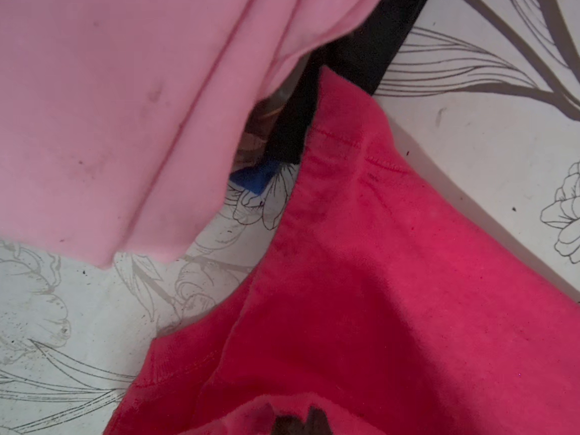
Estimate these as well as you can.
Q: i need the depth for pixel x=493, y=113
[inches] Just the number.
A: 7
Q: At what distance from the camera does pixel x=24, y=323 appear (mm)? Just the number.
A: 166
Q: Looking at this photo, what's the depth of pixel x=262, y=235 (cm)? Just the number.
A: 17
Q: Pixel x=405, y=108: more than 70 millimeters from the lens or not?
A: Yes
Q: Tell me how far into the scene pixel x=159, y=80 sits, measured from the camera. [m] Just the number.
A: 0.09
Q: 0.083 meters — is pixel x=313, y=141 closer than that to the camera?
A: No
